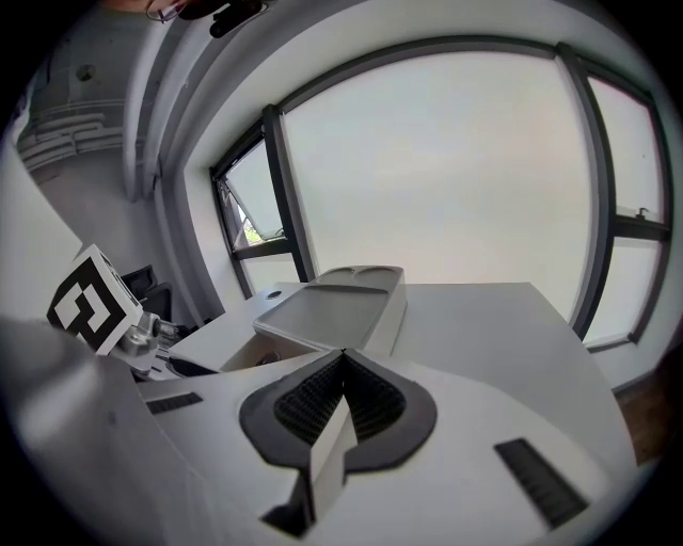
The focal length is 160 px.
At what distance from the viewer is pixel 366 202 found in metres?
0.738

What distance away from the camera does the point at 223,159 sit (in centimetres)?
100.6

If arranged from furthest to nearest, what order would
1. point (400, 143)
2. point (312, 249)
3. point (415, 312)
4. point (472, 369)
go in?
1. point (312, 249)
2. point (400, 143)
3. point (415, 312)
4. point (472, 369)

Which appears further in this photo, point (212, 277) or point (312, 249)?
point (212, 277)

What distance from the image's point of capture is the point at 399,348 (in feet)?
0.785

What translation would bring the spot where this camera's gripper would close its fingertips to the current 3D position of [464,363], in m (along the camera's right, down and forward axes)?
(0.175, 0.076, 0.071)

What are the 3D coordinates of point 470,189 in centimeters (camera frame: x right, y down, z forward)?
(51.1, -33.7, 51.8)

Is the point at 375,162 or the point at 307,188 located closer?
the point at 375,162

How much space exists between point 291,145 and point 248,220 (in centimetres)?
93.0

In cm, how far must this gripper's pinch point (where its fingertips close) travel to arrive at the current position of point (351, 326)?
8.7

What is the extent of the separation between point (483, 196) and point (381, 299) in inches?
26.51

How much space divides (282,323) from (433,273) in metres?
0.724

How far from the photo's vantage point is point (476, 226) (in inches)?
21.97

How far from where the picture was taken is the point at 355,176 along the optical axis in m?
0.712

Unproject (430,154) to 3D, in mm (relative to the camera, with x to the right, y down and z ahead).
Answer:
(356, -490, 536)

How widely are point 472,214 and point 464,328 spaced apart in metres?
0.564

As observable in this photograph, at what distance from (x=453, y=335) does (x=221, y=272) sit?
5.546ft

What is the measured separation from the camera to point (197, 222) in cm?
107.2

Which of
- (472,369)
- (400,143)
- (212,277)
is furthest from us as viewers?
(212,277)

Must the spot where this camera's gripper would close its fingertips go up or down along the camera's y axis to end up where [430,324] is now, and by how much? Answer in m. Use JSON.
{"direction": "down", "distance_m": 0.046}

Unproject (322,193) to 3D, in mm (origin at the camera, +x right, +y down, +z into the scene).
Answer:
(-120, -426, 822)

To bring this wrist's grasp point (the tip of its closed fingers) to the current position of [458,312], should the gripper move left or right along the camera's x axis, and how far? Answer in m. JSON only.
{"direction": "right", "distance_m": 0.232}

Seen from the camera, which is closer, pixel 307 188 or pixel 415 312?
pixel 415 312

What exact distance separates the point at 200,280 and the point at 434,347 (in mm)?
2077

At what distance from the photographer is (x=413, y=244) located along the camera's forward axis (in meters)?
0.715

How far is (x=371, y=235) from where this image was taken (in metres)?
0.790

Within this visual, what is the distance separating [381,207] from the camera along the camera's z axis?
28.22 inches
